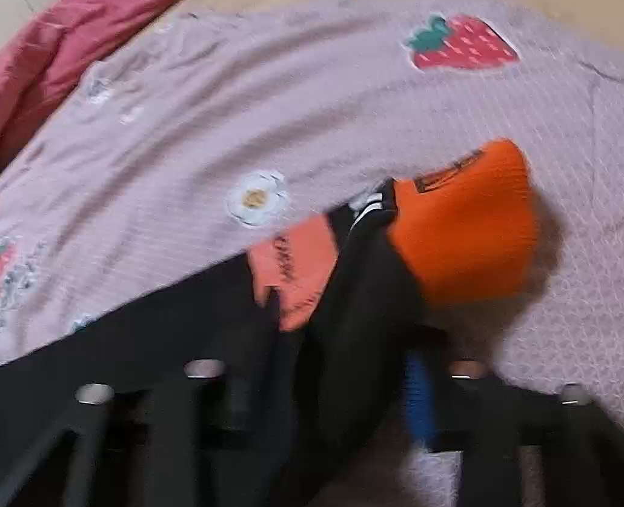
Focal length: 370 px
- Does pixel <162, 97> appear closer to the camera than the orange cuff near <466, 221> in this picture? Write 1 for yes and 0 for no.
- 0
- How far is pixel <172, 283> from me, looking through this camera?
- ~18.3 cm
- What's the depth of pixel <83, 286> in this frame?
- ~21.5 cm
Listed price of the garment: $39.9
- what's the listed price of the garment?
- $39.9
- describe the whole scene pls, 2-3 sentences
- A pale pinkish cloth printed with strawberries and white flowers covers most of the view, with a darker pink fabric in the top left corner. On it is a black fabric item with a salmon-orange patch and a bright orange end. Blurry dark gripper fingers with pale tips show along the bottom.
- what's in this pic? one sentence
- A black piece of fabric with orange sections lies on a pale, strawberry-and-flower patterned cloth, with dark gripper fingers along the bottom edge.
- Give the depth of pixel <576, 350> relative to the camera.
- ~9.3 cm
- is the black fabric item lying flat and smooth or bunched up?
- Partly bunched up
